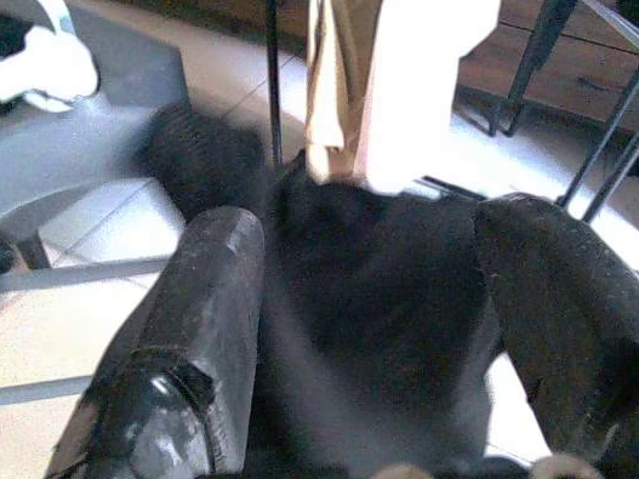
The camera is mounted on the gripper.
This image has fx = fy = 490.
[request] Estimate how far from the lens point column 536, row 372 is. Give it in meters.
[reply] Around 0.074 meters.
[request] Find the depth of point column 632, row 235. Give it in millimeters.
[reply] Estimated at 1098 millimeters.
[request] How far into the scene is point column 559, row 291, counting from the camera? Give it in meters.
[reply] Maybe 0.067 meters.
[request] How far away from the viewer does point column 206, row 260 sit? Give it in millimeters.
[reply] Somewhere near 72 millimeters.
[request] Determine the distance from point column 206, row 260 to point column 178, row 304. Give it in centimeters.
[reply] The distance is about 1.0 centimeters.
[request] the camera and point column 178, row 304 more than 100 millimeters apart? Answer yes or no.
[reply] No.
